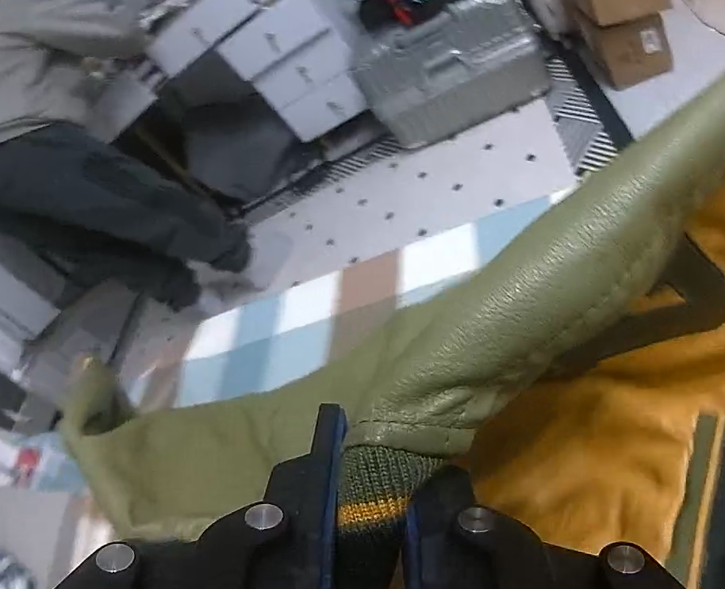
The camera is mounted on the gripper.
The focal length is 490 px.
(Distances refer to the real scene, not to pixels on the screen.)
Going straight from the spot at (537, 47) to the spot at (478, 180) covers 0.36 m.
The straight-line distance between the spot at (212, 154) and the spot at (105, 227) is 0.71 m.
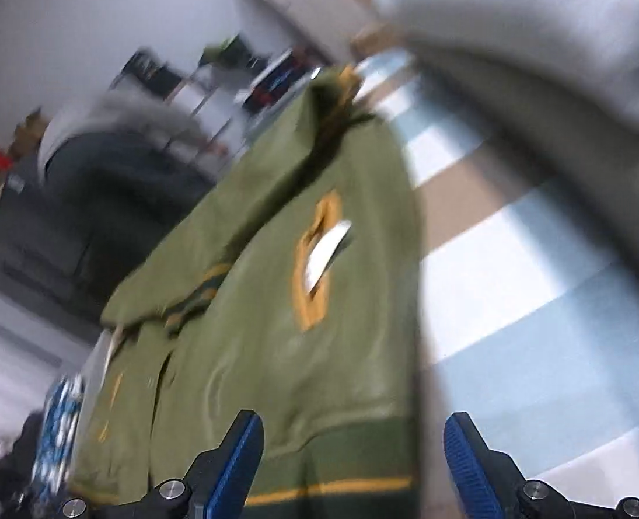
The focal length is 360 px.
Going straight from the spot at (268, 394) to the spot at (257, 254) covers 0.14 m.
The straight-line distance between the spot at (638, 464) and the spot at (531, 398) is 0.05 m.
